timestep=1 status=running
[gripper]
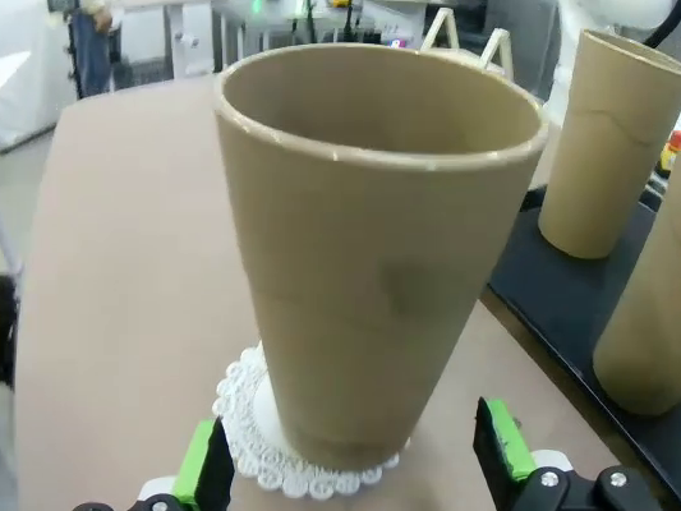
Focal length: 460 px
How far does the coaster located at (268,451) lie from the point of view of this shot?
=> 19.1 cm.
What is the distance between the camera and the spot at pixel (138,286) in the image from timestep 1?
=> 26.6 cm.
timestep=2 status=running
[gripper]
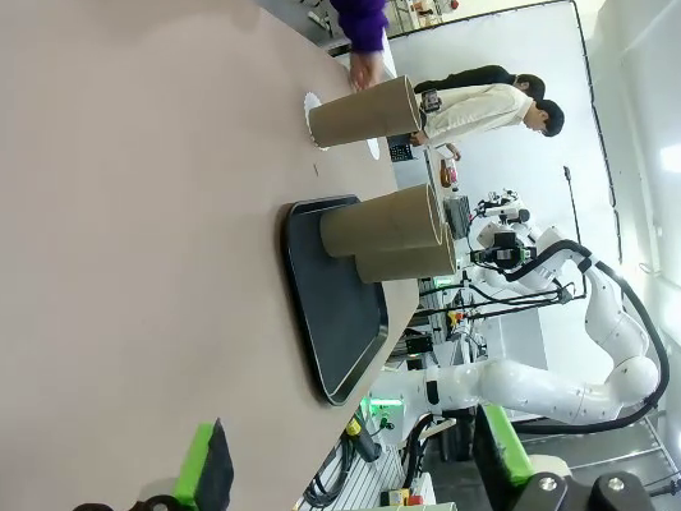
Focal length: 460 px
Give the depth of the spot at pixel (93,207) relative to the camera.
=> 27.5 cm.
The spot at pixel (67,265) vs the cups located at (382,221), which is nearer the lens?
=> The spot at pixel (67,265).
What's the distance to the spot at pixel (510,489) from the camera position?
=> 10.0 cm.
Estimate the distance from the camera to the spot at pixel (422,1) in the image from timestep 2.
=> 376.0 cm.
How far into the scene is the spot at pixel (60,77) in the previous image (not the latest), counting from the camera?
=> 238.3 cm.
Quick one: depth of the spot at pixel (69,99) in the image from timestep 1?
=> 250.8 cm.
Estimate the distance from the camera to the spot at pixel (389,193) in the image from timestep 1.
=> 8.2 cm.
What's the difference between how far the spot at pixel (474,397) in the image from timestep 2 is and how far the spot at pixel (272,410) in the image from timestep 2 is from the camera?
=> 56.8 cm.
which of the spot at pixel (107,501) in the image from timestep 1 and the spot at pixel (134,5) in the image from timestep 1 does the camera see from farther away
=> The spot at pixel (134,5) in the image from timestep 1.
